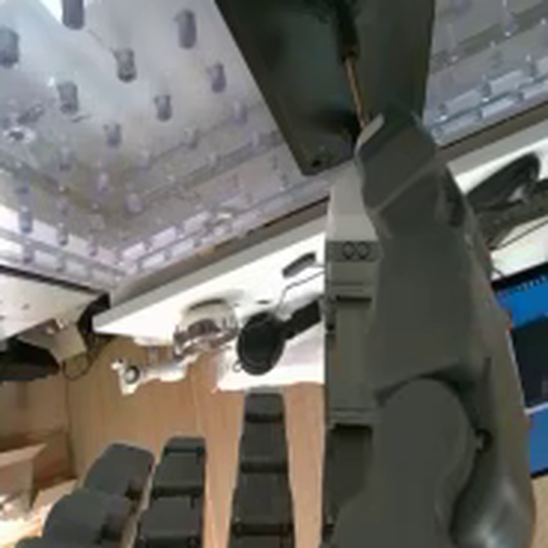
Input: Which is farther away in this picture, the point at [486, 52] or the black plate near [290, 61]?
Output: the point at [486, 52]
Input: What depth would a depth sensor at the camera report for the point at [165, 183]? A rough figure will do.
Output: 22cm
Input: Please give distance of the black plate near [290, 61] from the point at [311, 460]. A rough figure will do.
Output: 248cm
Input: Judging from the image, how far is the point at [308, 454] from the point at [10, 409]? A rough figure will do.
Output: 201cm
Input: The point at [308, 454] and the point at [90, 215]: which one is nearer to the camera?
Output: the point at [90, 215]
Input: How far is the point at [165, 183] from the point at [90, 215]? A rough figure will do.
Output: 5cm
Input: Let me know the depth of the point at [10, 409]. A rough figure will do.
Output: 276cm
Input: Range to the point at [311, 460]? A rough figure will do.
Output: 245cm
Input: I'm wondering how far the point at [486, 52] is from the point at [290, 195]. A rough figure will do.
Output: 13cm
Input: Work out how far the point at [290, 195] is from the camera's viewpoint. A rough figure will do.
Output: 28cm
